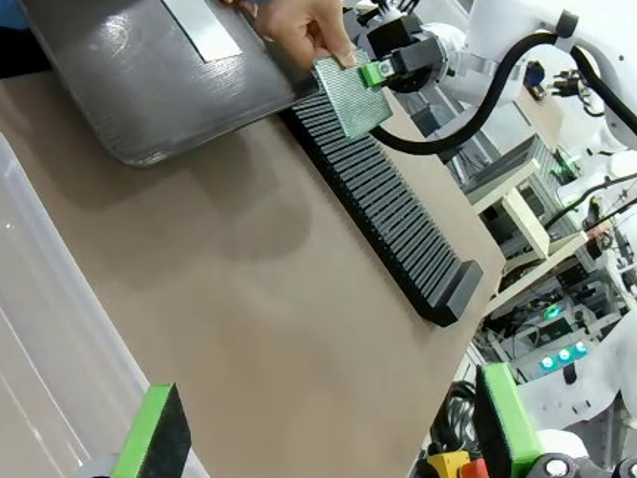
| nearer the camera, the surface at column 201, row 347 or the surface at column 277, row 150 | The surface at column 201, row 347. |
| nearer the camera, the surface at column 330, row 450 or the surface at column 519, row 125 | The surface at column 330, row 450. |
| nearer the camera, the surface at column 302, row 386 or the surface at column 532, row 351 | The surface at column 302, row 386. |
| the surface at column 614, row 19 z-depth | 3.240m. |
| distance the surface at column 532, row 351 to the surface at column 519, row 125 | 1.656m. |
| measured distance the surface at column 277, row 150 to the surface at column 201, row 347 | 0.329m. |
